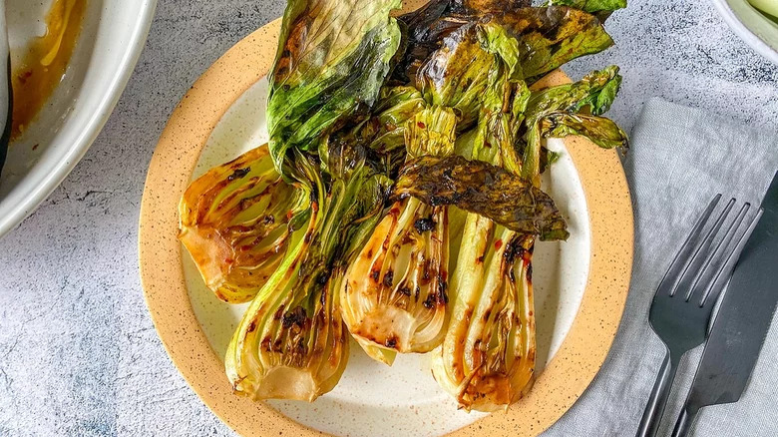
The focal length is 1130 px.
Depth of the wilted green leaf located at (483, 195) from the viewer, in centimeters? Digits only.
44.6
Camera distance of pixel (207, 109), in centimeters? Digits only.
48.7
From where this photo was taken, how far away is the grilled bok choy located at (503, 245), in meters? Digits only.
0.468
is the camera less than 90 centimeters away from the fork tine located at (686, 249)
Yep
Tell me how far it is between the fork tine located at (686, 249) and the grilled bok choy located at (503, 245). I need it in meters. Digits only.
0.086
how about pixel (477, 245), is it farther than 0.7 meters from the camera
Nope
